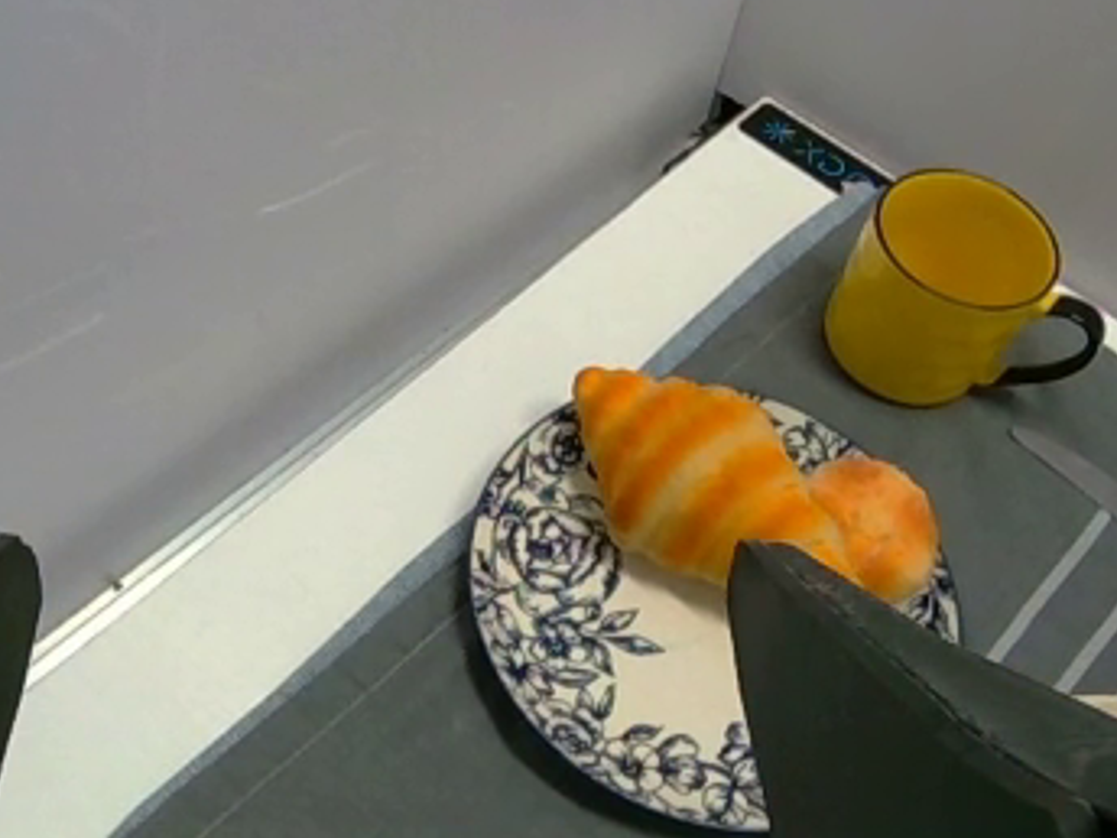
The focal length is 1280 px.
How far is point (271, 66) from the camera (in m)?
0.446
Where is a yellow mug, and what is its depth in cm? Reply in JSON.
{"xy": [956, 261], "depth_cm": 60.6}
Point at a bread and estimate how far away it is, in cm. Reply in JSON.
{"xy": [696, 475], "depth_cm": 52.2}
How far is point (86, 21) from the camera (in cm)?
36.9
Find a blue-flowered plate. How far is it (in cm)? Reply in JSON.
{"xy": [612, 651], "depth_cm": 54.3}
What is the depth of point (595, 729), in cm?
52.0
